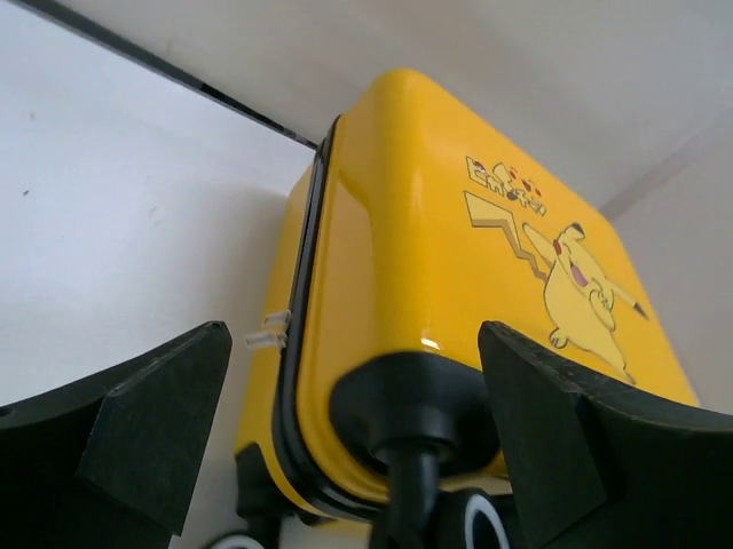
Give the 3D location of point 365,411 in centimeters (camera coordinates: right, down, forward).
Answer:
(-0.2, 6.3, 21.8)

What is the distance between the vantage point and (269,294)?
0.45 meters

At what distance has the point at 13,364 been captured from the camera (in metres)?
0.30

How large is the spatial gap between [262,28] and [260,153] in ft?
0.49

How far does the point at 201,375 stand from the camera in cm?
12.5

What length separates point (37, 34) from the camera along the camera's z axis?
465 millimetres

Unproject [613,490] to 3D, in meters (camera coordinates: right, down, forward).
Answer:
(0.038, 0.033, 0.069)

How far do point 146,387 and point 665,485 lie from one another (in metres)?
0.09

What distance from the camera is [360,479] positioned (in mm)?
232

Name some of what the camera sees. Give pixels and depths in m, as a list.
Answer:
- luggage (436,263): 0.266 m
- wheel mount (407,412): 0.206 m

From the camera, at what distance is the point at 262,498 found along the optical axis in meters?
0.31

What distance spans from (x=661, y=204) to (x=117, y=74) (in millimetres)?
886

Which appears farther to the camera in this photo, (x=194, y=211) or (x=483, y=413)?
(x=194, y=211)

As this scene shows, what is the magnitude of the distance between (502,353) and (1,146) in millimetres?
452

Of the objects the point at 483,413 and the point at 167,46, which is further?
the point at 167,46

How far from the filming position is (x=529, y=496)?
106 mm

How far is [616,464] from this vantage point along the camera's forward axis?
0.224 ft

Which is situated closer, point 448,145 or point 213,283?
point 448,145
